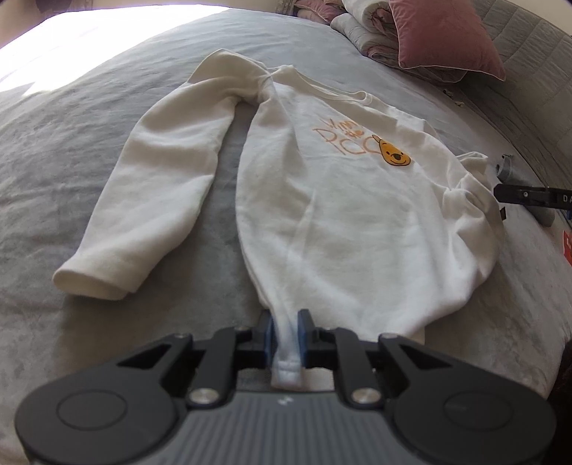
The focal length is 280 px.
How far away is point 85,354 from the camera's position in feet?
0.40

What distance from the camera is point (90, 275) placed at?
0.13 meters

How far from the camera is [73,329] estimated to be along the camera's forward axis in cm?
12.7

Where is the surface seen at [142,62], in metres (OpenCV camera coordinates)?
(-0.258, -0.314, 0.383)

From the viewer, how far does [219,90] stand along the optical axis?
1.022 ft

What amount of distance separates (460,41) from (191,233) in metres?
1.01

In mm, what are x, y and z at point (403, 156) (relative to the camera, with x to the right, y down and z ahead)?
(155, -102, 336)

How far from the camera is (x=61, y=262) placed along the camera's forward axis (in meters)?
0.15

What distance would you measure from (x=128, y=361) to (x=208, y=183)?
0.569 ft

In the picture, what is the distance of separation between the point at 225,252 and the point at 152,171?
0.10m

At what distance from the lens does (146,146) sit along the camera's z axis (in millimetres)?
232

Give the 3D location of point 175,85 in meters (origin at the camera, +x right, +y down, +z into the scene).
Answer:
(-0.159, -0.215, 0.339)

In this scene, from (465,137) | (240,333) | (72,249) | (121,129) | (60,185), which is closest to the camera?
(240,333)

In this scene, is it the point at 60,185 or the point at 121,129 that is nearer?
the point at 60,185

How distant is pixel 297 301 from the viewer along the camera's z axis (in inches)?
6.45

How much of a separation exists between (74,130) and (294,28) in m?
0.98

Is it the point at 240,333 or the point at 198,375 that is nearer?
the point at 198,375

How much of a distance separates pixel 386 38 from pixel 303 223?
1.02 metres

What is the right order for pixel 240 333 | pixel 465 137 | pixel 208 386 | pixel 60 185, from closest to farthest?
1. pixel 208 386
2. pixel 240 333
3. pixel 60 185
4. pixel 465 137

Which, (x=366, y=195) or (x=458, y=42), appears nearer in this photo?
(x=366, y=195)

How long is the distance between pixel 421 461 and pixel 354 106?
0.43m

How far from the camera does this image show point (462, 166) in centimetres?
32.1

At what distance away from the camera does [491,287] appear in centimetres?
25.7
